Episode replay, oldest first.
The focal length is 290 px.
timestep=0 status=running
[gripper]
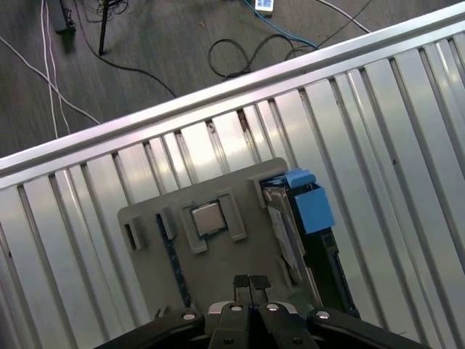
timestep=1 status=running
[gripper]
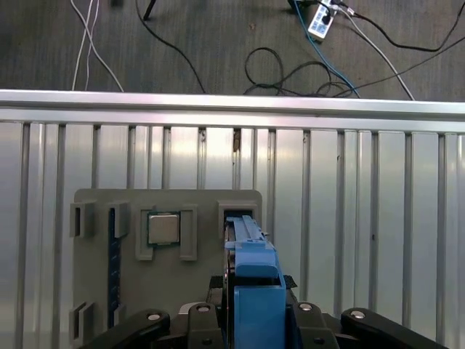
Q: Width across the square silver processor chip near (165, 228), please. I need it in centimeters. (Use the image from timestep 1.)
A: Approximately 3.2 centimeters.
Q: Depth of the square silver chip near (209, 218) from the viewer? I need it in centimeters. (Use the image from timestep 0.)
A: Approximately 32.8 centimeters.
